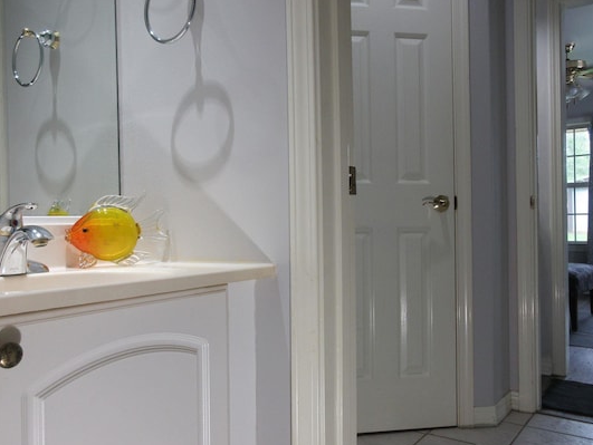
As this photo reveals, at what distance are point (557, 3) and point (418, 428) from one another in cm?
234

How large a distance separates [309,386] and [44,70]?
3.30ft

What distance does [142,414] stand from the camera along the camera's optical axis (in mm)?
892

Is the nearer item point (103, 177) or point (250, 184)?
point (250, 184)

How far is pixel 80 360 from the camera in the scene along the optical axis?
2.61 ft

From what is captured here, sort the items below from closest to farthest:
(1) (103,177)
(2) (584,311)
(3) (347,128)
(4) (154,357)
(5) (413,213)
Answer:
(4) (154,357)
(3) (347,128)
(1) (103,177)
(5) (413,213)
(2) (584,311)

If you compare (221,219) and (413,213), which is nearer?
(221,219)

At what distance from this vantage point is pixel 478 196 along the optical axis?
2.25m

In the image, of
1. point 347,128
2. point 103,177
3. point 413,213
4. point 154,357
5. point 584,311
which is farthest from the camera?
point 584,311

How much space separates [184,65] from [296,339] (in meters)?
0.67

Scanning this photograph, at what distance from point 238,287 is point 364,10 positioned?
60.5 inches

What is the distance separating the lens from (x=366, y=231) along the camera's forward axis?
7.13 ft

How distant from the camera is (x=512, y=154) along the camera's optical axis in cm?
242

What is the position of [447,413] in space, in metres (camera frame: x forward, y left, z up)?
(2.22, -0.62, -0.79)

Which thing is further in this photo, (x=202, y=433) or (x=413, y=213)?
(x=413, y=213)

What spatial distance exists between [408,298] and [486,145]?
71cm

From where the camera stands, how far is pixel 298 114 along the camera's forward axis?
1064 mm

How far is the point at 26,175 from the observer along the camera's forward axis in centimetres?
128

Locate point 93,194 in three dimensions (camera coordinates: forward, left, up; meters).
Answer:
(1.39, 0.52, 0.07)

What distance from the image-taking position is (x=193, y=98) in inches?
48.1

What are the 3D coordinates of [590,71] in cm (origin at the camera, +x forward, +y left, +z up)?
(553, -300, 154)

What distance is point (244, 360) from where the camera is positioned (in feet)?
3.59

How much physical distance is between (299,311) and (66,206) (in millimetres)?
680
